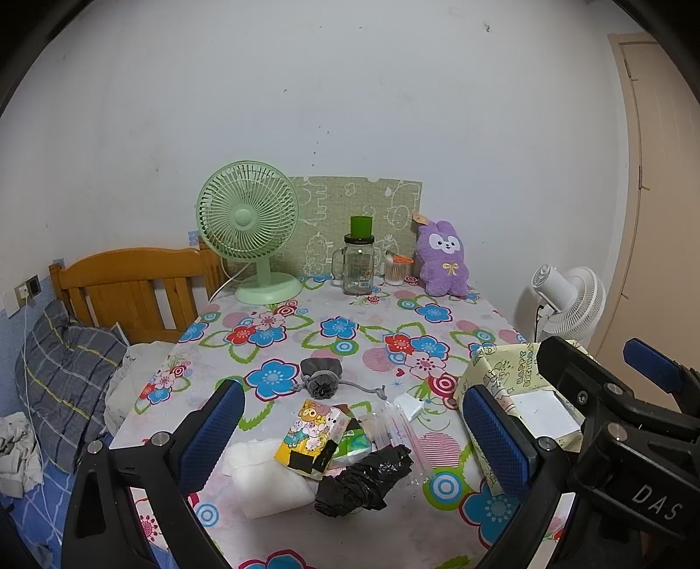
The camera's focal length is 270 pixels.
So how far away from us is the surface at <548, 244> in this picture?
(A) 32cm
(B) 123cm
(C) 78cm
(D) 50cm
(C) 78cm

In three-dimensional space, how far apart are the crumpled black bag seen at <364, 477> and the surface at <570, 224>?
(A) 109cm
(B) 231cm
(A) 109cm

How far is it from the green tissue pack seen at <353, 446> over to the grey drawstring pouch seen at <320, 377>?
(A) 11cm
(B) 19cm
(A) 11cm

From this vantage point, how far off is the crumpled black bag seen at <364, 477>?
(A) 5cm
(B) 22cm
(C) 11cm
(B) 22cm

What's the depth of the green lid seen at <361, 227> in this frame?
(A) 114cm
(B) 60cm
(B) 60cm

